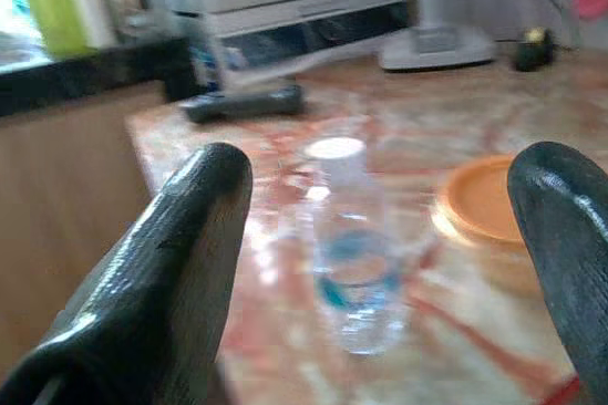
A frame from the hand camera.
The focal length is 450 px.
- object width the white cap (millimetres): 27
